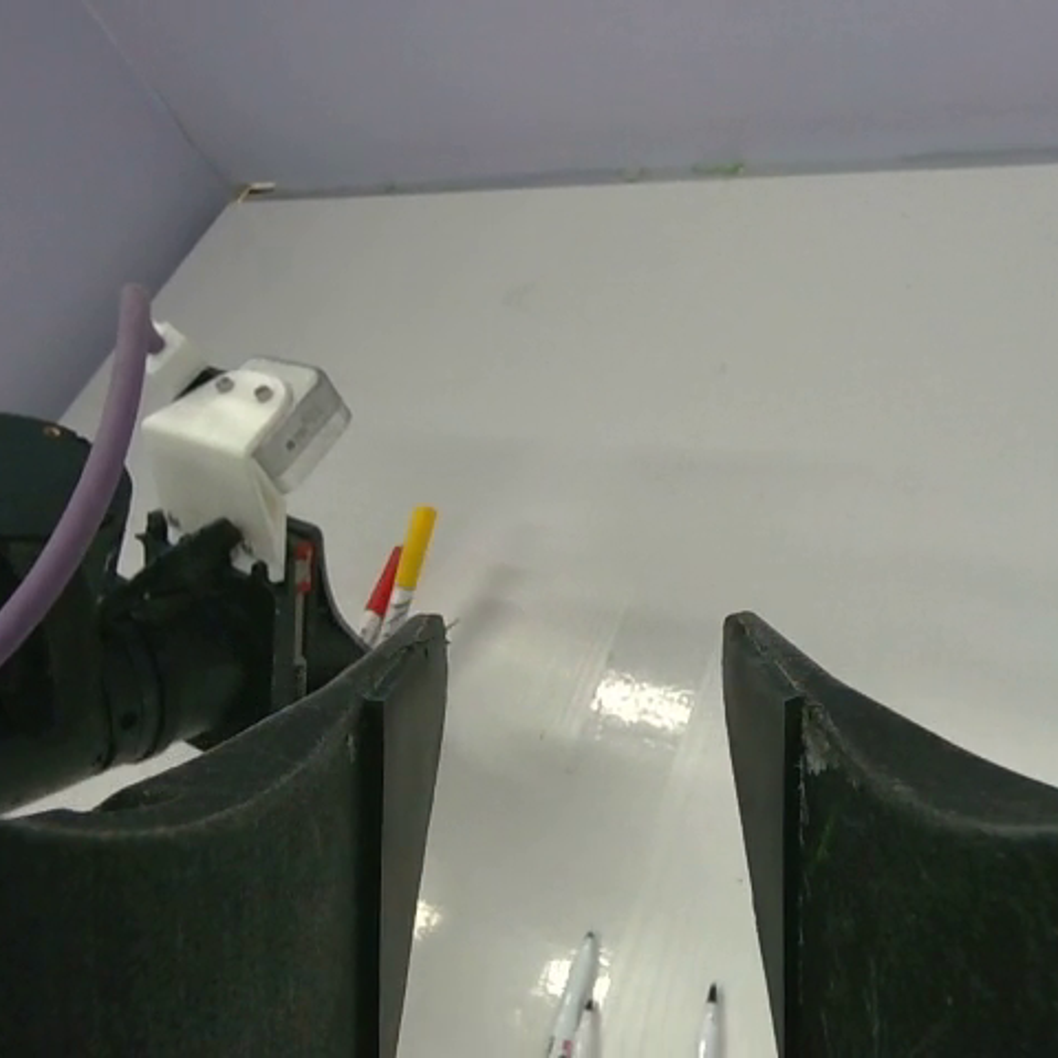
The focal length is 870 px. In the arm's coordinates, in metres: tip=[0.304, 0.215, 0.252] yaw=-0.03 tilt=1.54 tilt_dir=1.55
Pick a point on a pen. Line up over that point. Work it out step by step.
Pen: at (578, 992)
Going straight down, the gripper lands at: (789, 931)
Offset right in the picture ≈ -0.085 m
Offset up in the picture ≈ -0.018 m
Picture right, in the arm's axes = (cos(yaw), sin(yaw)) = (cos(-0.03), sin(-0.03)) = (1.000, -0.030)
Picture up, in the arm's axes = (-sin(yaw), cos(yaw)) = (0.030, 1.000)
Move = offset right × picture right + offset up × picture up = -0.085 × (1.000, -0.030) + (-0.018) × (0.030, 1.000) = (-0.086, -0.015) m
New position = tip + move = (0.304, 0.215) + (-0.086, -0.015) = (0.218, 0.200) m
Distance to move = √((-0.086)² + (-0.015)²) = 0.087 m
Lined up before moving (within 0.02 m)? 0.087 ≥ 0.02, so no
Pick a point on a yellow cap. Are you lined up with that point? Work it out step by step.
Yellow cap: at (422, 523)
Going straight down, the gripper lands at: (789, 931)
Offset right in the picture ≈ -0.177 m
Offset up in the picture ≈ 0.229 m
Picture right, in the arm's axes = (cos(yaw), sin(yaw)) = (cos(-0.03), sin(-0.03)) = (1.000, -0.030)
Picture up, in the arm's axes = (-sin(yaw), cos(yaw)) = (0.030, 1.000)
Move = offset right × picture right + offset up × picture up = -0.177 × (1.000, -0.030) + 0.229 × (0.030, 1.000) = (-0.170, 0.234) m
New position = tip + move = (0.304, 0.215) + (-0.170, 0.234) = (0.134, 0.449) m
Distance to move = √((-0.170)² + 0.234²) = 0.289 m
Lined up (within 0.02 m)? 0.289 ≥ 0.02, so no
